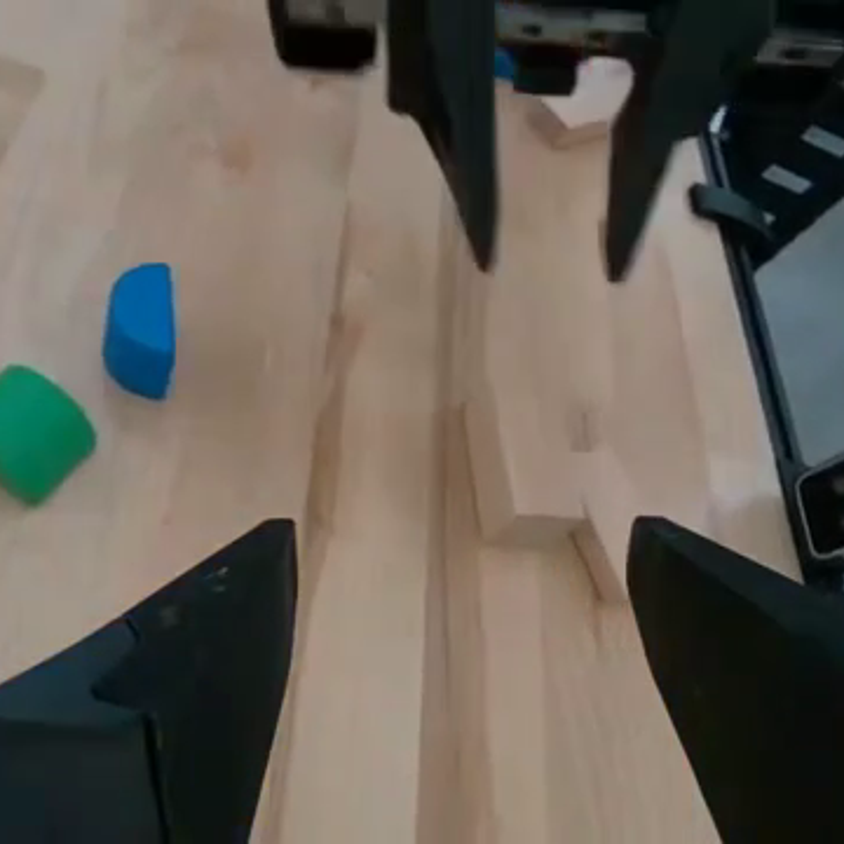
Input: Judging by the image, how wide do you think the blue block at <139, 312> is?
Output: About 2.1 centimetres
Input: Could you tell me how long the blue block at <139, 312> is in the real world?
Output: About 4.3 centimetres
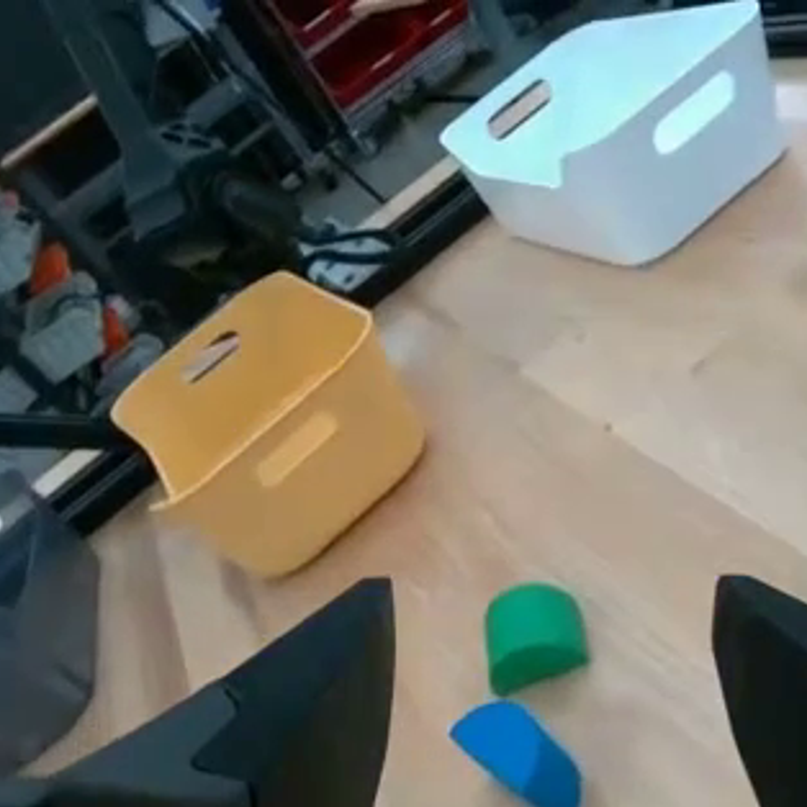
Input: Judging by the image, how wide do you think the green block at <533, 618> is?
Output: About 3.4 centimetres
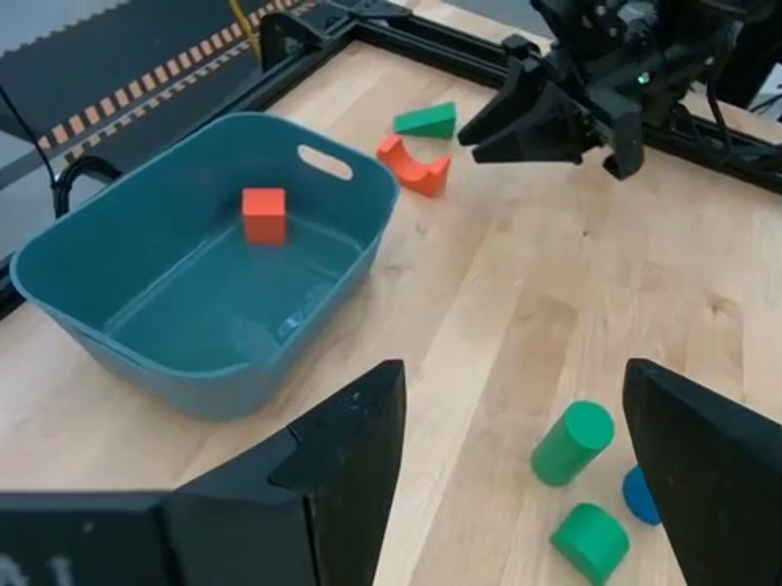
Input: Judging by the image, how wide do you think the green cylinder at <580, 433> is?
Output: About 2.7 centimetres
